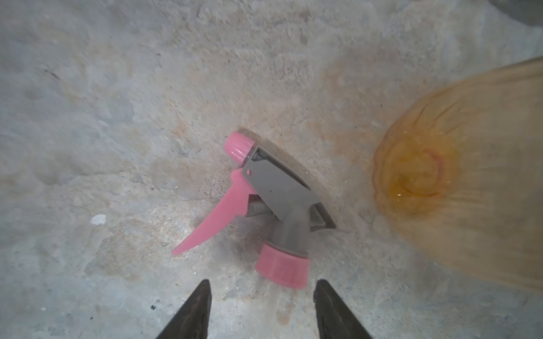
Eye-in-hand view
pointing line of jaws within 1.2 cm of the pink-and-grey spray nozzle at 273,202
Yes or no? Answer: No.
side-to-side offset of the orange bottle at 470,191 from fingertips
Report lengths in cm. Answer: Right by 15.1 cm.
Which way in the onboard image, up or down, gets the tool pointing at the orange bottle at 470,191? Answer: Up.
